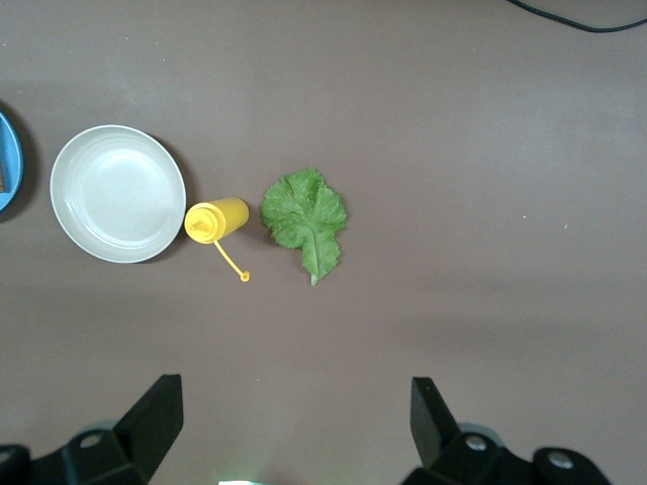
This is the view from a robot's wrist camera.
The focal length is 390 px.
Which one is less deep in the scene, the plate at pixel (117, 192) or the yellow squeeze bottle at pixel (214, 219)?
yellow squeeze bottle

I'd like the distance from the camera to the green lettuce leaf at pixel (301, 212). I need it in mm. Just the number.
571

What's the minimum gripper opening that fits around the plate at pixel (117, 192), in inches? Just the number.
7.6

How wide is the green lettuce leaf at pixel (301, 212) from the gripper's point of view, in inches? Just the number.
5.6

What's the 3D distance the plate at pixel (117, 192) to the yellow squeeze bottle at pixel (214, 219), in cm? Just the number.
23.7

